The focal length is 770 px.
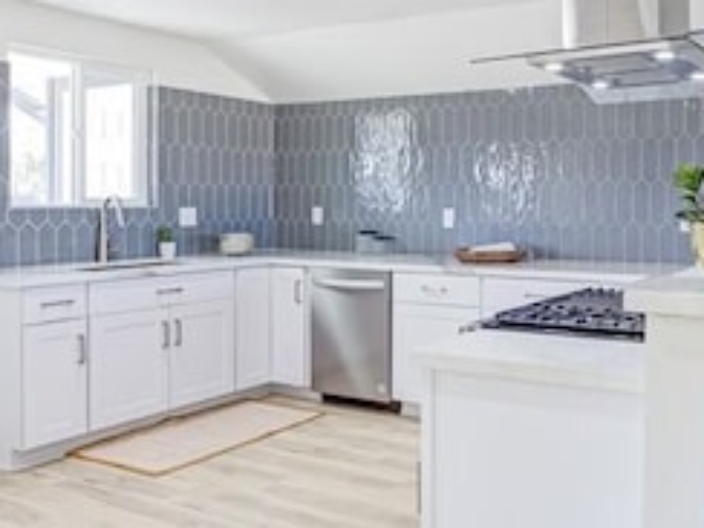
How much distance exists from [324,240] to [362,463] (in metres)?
2.27

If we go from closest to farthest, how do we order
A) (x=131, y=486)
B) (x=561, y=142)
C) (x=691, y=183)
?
1. (x=691, y=183)
2. (x=131, y=486)
3. (x=561, y=142)

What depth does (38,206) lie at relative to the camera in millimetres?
4685

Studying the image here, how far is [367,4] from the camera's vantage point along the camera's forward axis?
4108 mm

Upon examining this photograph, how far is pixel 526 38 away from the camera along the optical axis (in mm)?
4064

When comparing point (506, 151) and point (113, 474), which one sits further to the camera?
point (506, 151)

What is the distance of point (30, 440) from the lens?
403 centimetres

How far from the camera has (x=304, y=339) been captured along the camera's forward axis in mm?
4885

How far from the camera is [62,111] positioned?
4.83 metres

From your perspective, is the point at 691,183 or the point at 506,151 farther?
the point at 506,151

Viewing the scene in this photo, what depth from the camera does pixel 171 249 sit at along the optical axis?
201 inches

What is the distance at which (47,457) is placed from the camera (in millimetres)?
4176

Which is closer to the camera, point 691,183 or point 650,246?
point 691,183

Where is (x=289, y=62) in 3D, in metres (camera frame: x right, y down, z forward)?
(-0.35, -1.33, 5.24)

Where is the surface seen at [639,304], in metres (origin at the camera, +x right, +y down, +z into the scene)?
(0.54, 0.08, 1.38)

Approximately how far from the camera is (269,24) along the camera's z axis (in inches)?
186

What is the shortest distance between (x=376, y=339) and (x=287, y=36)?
1.97 metres

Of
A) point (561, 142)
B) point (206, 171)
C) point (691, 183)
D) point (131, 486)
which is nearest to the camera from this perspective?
point (691, 183)

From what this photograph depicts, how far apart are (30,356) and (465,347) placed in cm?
276

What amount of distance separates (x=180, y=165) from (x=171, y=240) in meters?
0.52

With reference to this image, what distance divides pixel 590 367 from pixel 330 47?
377 cm

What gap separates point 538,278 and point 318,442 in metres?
1.39

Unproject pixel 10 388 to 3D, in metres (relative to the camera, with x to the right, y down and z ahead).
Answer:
(-1.46, 0.54, 4.03)
